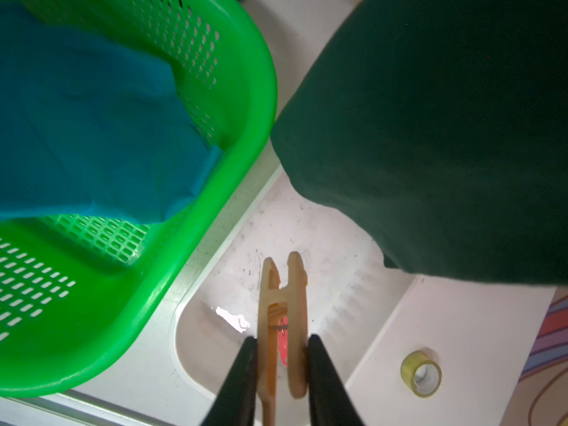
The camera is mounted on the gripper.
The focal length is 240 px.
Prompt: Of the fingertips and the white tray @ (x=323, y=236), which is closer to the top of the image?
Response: The white tray @ (x=323, y=236)

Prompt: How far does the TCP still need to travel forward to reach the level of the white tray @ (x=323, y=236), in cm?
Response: 17.1 cm

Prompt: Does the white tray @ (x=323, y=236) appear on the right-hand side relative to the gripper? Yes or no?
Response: Yes

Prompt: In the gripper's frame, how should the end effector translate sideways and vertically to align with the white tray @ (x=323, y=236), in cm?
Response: Right 4.3 cm / down 5.7 cm

